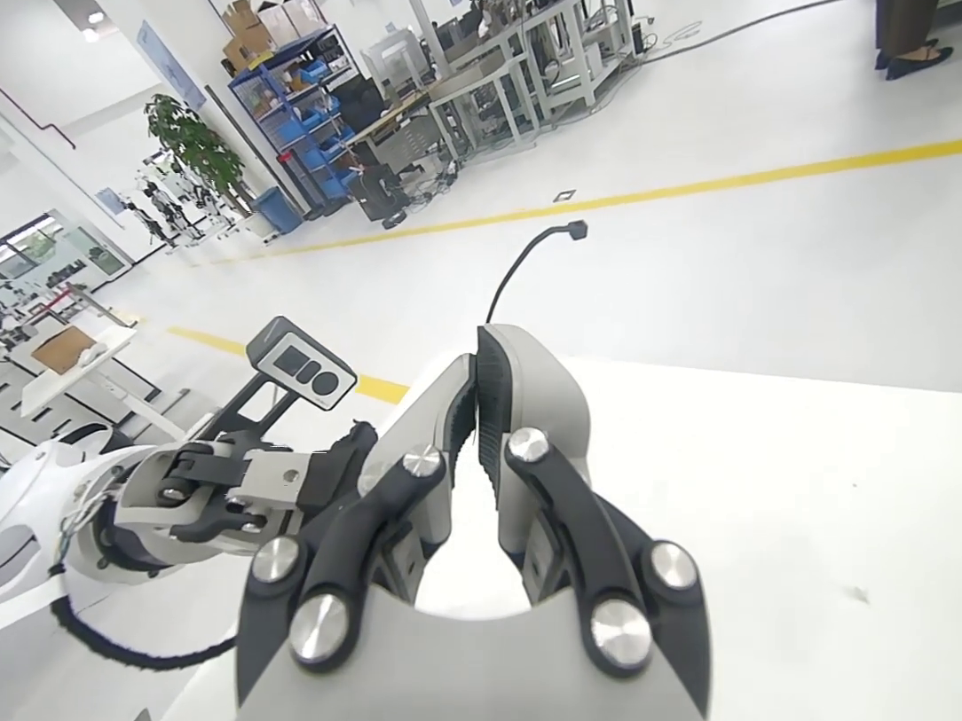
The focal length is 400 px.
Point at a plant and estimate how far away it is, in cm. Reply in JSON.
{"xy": [174, 125], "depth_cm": 432.6}
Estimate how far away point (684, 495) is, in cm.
34.2
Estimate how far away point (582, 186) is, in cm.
249.0
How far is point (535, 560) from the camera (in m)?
0.082
